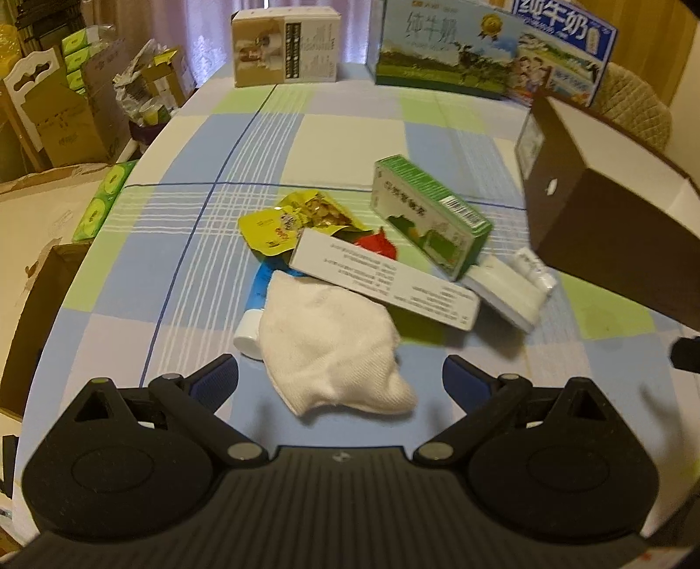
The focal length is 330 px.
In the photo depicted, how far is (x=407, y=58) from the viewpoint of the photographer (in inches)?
18.71

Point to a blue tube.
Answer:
(258, 293)

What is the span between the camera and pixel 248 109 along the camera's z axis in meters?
0.434

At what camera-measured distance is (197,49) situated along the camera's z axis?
1.152 meters

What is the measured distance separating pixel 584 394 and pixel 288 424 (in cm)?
16.8

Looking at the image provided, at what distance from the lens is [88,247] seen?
459 mm

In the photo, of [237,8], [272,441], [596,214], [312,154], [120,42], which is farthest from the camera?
[237,8]

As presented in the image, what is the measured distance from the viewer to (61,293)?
0.462 metres

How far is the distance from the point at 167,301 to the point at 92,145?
97.3cm

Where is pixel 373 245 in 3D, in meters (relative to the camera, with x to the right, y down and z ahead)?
(0.025, -0.026, 0.251)

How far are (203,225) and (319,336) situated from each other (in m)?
0.181

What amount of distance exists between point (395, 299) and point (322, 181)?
188 millimetres

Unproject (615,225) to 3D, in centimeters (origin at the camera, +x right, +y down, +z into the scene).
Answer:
(25.2, -4.9, 21.8)

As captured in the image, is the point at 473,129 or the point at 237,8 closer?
the point at 473,129

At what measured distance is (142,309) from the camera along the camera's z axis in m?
0.230

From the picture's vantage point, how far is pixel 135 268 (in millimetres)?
253

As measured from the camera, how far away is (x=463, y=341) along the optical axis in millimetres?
234
